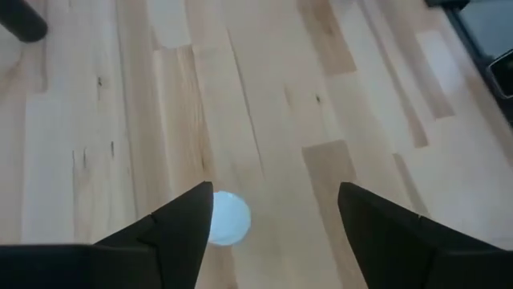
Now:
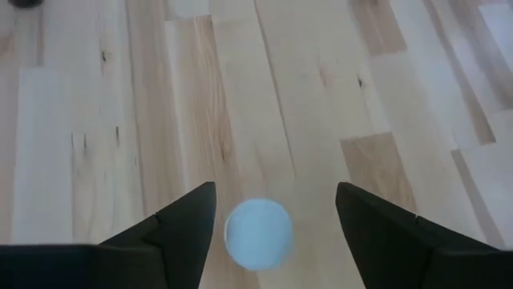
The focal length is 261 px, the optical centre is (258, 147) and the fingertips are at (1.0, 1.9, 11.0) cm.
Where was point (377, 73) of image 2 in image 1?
[332, 91]
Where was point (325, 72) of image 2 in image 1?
[289, 91]
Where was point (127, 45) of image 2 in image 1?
[120, 71]
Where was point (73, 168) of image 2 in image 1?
[74, 179]
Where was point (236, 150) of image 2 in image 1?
[214, 159]
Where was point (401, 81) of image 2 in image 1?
[352, 97]
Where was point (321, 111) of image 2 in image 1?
[285, 124]
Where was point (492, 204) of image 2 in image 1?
[426, 196]
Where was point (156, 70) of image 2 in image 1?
[145, 92]
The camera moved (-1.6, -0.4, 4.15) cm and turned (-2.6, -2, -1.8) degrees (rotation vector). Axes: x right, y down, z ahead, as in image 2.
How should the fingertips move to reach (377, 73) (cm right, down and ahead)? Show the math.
Match in image 1: (332, 91)
Lens distortion: small
Corrected for the turn = (332, 91) rotated by (2.6, 2, 1.8) degrees = (345, 80)
Parallax in x = 345 − 377 = -32 px
Pixels from centre = 345 − 258 = 87 px
Depth = (focal length × move right − pixels from centre × move ahead) / parallax = (261 × (-1.6) − 87 × 4.15) / (-32) = (-417.6 − 361.05) / (-32) = -778.65 / (-32) = 24.3 cm
Right of the camera = (x − centre x) × depth / focal length = (377 − 258) × 24.3 / 261 = 11.1 cm
Down from the camera = (y − centre y) × depth / focal length = (73 − 147) × 24.3 / 261 = -6.9 cm
From the fingertips = (right, down, depth) − fingertips = (11.1, -6.9, 24.3) − (1.0, 1.9, 11.0) = (10.1, -8.8, 13.3) cm
Between the fingers? no
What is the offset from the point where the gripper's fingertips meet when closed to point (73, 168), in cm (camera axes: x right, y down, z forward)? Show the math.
Match in image 1: (74, 179)
Lens distortion: small
Corrected for the turn = (74, 179) rotated by (2.6, 2, 1.8) degrees = (87, 161)
Parallax in x = 87 − 73 = 14 px
Pixels from centre = 87 − 258 = -171 px
Depth = (focal length × move right − pixels from centre × move ahead) / parallax = (261 × (-1.6) − (-171) × 4.15) / 14 = (-417.6 − (-709.65)) / 14 = 292.05 / 14 = 20.9 cm
Right of the camera ≈ -15.0 cm
Down from the camera ≈ 1.8 cm
From the fingertips = (right, down, depth) − fingertips = (-15.0, 1.8, 20.9) − (1.0, 1.9, 11.0) = (-16.0, -0.1, 9.9) cm
Between the fingers? no
